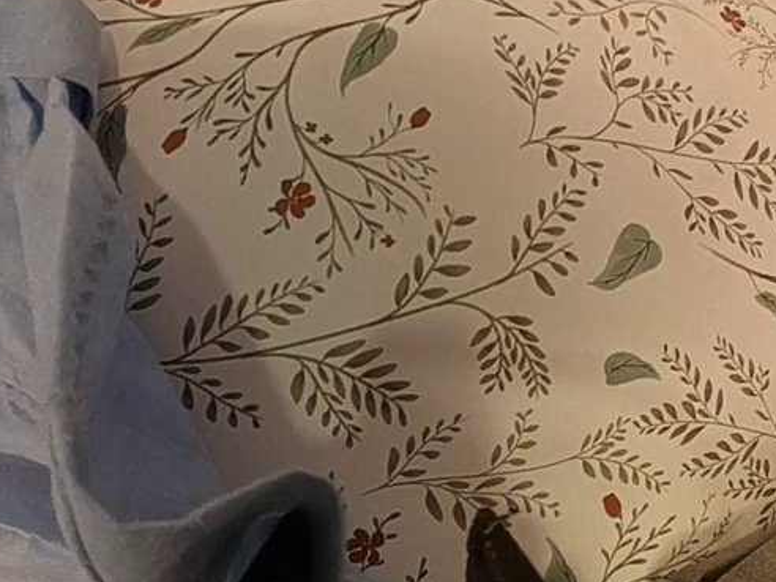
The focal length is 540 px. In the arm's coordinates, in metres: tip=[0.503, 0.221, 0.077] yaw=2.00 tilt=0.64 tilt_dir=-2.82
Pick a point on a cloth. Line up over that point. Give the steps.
Cloth: at (54, 503)
Spot straight below the gripper: (370, 469)
Error right in the picture: about -0.098 m
Error up in the picture: about -0.013 m
Picture right, in the arm's axes = (cos(yaw), sin(yaw)) = (cos(2.00), sin(2.00)) = (-0.416, 0.909)
Picture up, in the arm's axes = (-sin(yaw), cos(yaw)) = (-0.909, -0.416)
Move = error right * picture right + error up * picture up = -0.098 * (-0.416, 0.909) + (-0.013) * (-0.909, -0.416) = (0.053, -0.084) m
New position = tip + move = (0.503, 0.221) + (0.053, -0.084) = (0.556, 0.137) m
Distance to move = sqrt(0.053^2 + (-0.084)^2) = 0.099 m
Lined up already (within 0.02 m)? 0.099 >= 0.02, so no
